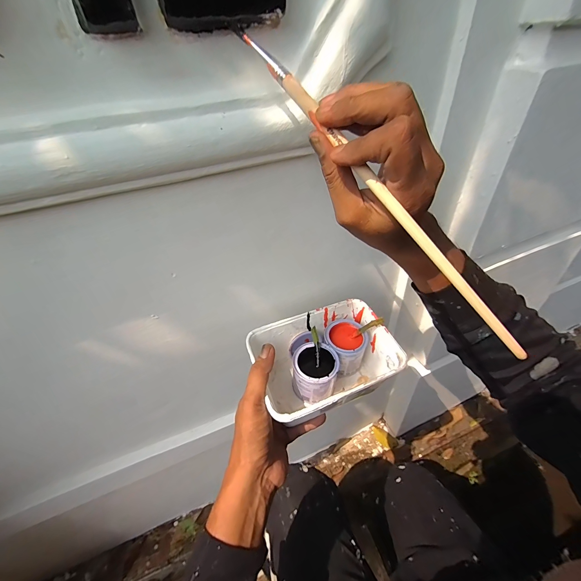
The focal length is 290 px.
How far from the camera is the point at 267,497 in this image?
29.2 cm

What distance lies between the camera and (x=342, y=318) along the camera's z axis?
1.376 ft

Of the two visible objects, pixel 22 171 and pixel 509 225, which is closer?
pixel 22 171

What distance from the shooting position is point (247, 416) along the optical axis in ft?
0.974

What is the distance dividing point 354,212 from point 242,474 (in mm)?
263

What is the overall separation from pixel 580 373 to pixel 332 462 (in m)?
0.774

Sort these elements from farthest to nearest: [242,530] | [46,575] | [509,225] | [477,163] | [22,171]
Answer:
[46,575], [509,225], [477,163], [242,530], [22,171]

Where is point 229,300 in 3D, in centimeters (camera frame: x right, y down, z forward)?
(-9.0, 1.5, 43.3)

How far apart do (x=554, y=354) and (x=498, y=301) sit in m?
0.075

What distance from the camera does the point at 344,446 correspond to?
3.036ft

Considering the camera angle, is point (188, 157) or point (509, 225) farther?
point (509, 225)

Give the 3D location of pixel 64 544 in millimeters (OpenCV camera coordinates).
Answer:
(-526, 590, 683)

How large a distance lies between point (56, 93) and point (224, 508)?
0.379 metres

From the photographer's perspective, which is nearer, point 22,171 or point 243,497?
point 22,171

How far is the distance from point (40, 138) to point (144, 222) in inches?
4.10

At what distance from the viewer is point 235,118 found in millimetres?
270

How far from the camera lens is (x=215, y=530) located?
0.878 feet

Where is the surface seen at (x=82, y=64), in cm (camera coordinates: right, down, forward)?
(-16.2, -17.6, 22.9)

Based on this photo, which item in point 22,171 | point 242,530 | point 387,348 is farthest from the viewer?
point 387,348

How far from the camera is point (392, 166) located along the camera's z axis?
181mm

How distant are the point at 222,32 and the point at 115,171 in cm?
15.0

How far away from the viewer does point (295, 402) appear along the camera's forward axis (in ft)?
1.249

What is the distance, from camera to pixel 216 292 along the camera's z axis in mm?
414
